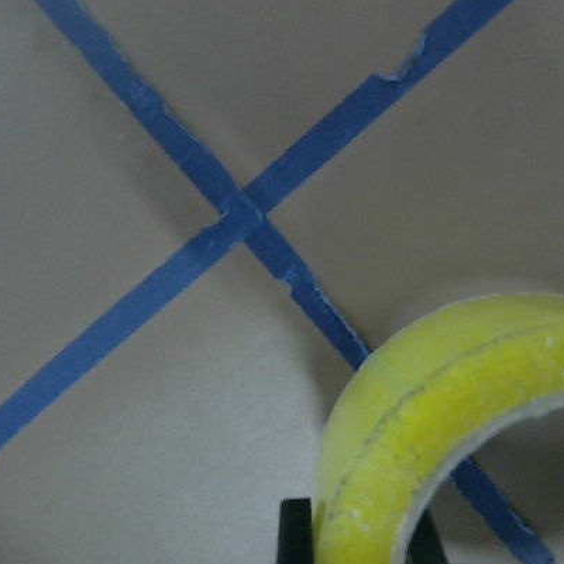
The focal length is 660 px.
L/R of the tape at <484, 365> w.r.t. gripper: Right.
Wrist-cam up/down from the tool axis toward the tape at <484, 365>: Up.
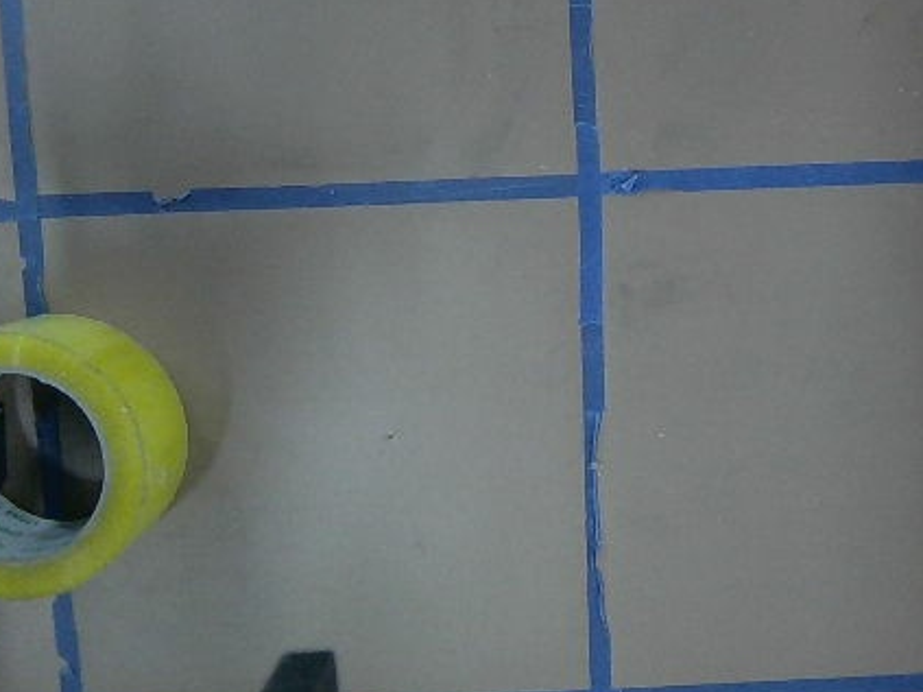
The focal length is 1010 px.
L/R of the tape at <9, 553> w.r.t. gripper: Left.
